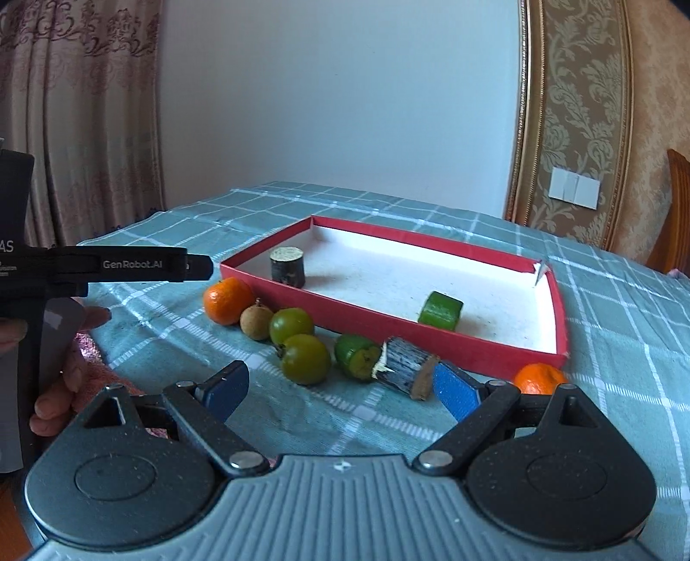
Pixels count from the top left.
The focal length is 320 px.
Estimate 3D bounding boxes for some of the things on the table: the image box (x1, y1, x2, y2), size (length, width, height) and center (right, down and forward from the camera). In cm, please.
1. green tomato: [277, 334, 332, 385], [3.2, 2.1, 2.9], [-2.5, 5.4, 20.2] cm

